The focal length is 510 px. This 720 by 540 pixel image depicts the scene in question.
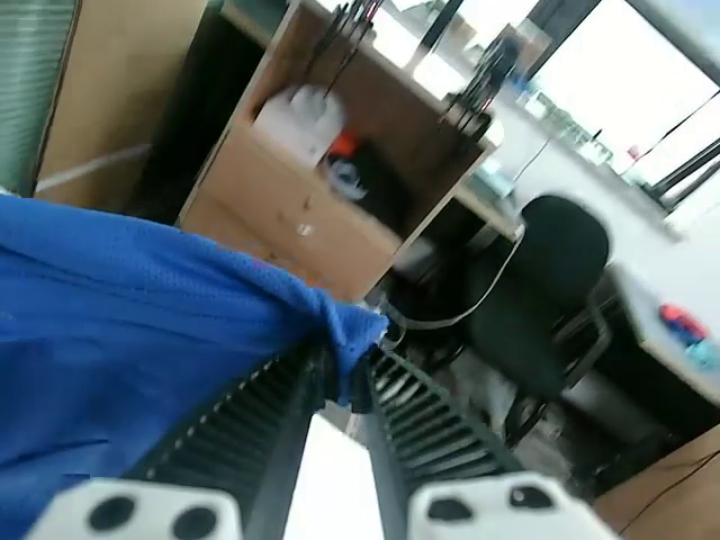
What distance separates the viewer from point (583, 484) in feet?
7.09

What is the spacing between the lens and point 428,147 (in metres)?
1.53

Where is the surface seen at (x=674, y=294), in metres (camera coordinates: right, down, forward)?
(1.505, 0.143, 2.410)

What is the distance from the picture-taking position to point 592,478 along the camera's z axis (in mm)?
2221

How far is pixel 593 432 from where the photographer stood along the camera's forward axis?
2.42 metres

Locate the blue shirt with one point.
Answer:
(123, 338)

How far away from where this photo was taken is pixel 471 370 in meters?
2.18

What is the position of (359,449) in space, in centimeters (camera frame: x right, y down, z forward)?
(0.6, 20.9, 57.7)

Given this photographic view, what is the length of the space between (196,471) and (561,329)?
89.38 inches

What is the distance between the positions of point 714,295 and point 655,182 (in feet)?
1.96

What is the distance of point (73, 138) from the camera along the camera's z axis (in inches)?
51.44

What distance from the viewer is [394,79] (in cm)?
145.1

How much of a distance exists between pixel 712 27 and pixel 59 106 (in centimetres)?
231.1

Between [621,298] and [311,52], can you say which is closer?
[311,52]

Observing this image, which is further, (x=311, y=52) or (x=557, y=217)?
(x=557, y=217)

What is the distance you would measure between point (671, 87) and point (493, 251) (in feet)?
3.36

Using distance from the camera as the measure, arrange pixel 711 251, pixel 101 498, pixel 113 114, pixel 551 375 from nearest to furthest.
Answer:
pixel 101 498 → pixel 113 114 → pixel 551 375 → pixel 711 251

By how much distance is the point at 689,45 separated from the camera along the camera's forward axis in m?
2.05
